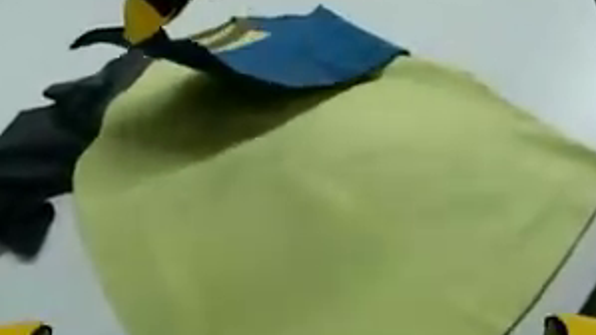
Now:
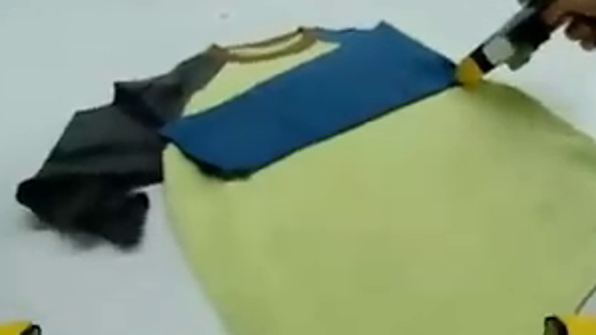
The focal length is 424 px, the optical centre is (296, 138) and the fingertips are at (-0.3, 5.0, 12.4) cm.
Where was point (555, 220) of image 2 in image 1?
[499, 210]
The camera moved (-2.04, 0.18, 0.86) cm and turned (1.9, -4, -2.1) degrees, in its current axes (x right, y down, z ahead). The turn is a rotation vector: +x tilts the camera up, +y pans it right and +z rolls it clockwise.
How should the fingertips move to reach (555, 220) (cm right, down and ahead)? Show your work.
In image 1: (499, 210)
Lens distortion: too large to triangulate
Depth by eye ≈ 26.4 cm
Right of the camera ≈ 18.9 cm
Down from the camera ≈ 6.0 cm
From the fingertips = (right, down, depth) − fingertips = (18.9, 6.0, 26.4) − (-0.3, 5.0, 12.4) = (19.2, 1.0, 14.0) cm
Is that point where the fingertips would close? no
